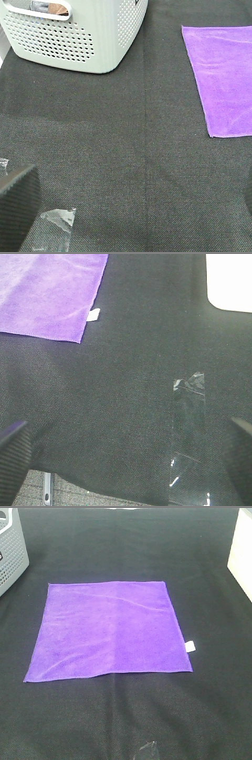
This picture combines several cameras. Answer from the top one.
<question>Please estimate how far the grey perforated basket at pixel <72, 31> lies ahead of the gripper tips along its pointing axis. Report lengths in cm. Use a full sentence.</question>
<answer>The grey perforated basket at pixel <72, 31> lies ahead of the gripper tips, along the gripper axis, by 37.7 cm.</answer>
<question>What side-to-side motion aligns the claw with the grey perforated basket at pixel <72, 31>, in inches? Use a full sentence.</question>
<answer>Measured sideways from the fingers, the position of the grey perforated basket at pixel <72, 31> is 4.7 in left.</answer>
